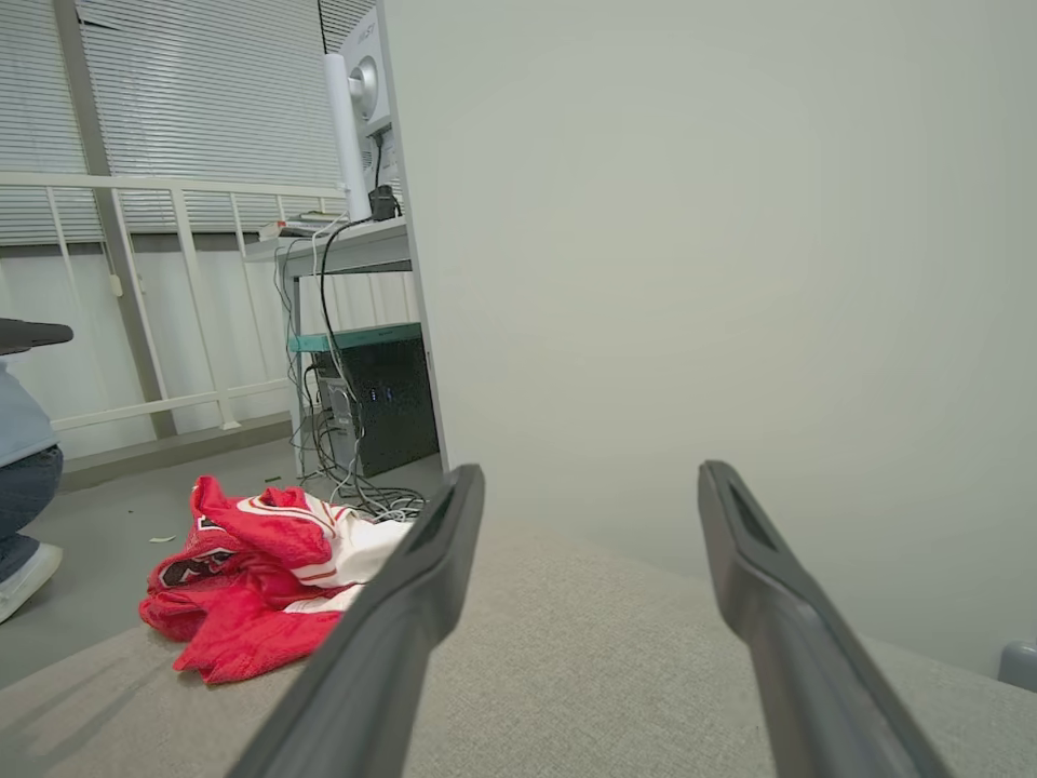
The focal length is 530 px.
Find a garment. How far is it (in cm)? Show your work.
Location: (256, 587)
Edges: (213, 683), (307, 495)
Span in the image = √((307 - 213)² + (683 - 495)²) = 210 px
Physical span ≈ 15.1 cm
Distance from the camera = focal length · physical span / span in the image = 530 · 15.1 / 210 = 38.1 cm
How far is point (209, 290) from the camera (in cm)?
215.2
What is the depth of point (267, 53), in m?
2.18
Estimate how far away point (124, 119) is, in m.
1.89
